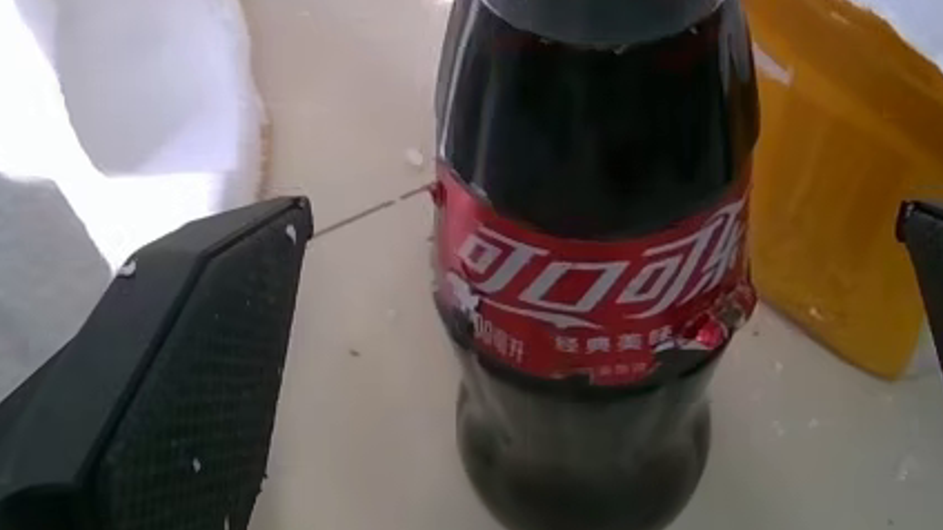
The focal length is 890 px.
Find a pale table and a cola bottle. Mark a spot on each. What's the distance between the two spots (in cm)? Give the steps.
Pale table: pixel (350, 513), depth ≈ 20.2 cm
Cola bottle: pixel (597, 223), depth ≈ 12.8 cm
Difference in the image plane ≈ 8.8 cm
Depth difference = 20.2 - 12.8 = 7.4 cm
Distance = √(difference in the image plane² + depth difference²) = √(8.8² + 7.4²) = 11.5 cm
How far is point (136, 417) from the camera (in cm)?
6.1
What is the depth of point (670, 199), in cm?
12.8
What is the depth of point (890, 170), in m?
0.167
